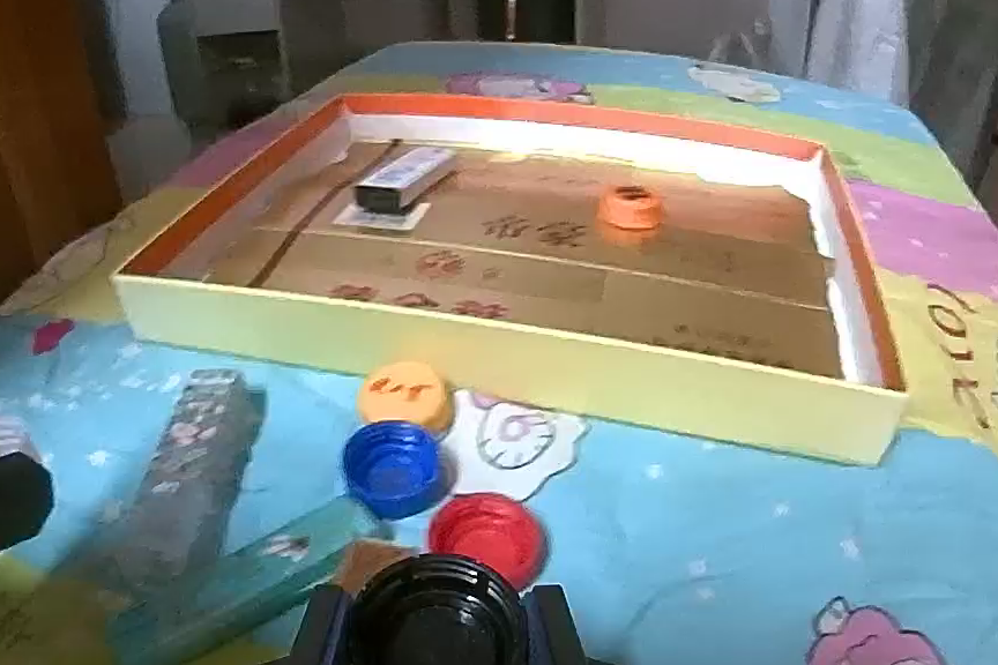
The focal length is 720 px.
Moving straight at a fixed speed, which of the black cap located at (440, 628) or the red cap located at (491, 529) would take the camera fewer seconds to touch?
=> the black cap
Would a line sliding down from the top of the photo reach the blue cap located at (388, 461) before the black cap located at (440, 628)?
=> yes
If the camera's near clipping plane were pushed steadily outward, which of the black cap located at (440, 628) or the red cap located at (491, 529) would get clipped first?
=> the black cap
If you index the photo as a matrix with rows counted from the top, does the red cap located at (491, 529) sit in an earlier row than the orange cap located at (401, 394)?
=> no
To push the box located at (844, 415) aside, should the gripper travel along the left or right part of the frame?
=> right
